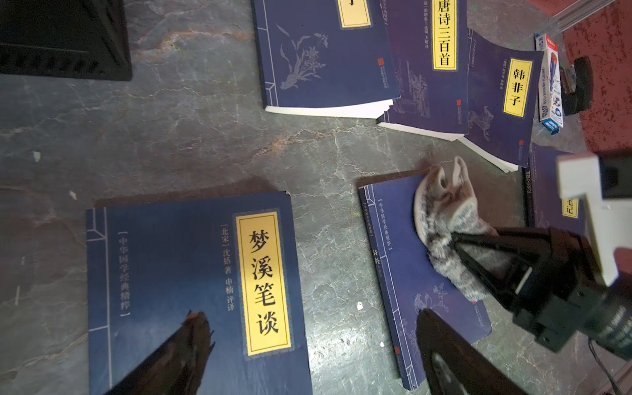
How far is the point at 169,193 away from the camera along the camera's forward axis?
164 mm

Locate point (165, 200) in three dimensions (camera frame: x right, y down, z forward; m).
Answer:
(-0.108, 0.003, 0.162)

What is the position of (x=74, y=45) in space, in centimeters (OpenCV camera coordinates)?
(-13.7, -8.1, 12.7)

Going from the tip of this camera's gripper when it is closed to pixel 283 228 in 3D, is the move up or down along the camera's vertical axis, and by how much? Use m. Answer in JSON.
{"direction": "up", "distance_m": 0.027}

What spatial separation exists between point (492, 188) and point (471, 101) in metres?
0.124

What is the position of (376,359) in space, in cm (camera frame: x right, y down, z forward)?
(6.0, 14.7, 21.2)

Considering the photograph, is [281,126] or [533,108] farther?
[533,108]

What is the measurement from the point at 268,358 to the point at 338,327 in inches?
2.80

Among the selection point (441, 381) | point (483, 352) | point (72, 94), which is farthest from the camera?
point (483, 352)

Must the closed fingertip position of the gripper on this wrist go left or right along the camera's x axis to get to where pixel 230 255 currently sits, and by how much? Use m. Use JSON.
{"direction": "left", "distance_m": 0.060}

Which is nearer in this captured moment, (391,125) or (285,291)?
(285,291)

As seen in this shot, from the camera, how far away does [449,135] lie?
0.286 metres

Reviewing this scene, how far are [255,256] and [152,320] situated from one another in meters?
0.072

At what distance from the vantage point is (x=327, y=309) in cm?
19.9

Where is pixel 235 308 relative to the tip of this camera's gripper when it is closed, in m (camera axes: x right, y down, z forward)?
(-0.055, 0.024, 0.062)

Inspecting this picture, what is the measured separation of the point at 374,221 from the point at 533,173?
0.340 meters

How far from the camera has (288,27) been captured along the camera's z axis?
0.688 feet

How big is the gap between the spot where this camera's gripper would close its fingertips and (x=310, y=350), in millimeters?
118

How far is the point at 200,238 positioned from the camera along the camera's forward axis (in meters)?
0.157

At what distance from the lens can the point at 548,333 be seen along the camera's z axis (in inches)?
7.05

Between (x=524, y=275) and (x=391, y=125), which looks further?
(x=391, y=125)

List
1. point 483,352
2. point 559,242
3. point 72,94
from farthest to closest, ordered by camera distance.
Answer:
point 483,352 → point 559,242 → point 72,94

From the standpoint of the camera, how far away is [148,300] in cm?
14.2

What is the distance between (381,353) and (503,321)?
20.5cm

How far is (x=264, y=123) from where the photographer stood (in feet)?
0.657

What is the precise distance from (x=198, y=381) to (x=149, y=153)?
0.473ft

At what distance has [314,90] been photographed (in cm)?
20.9
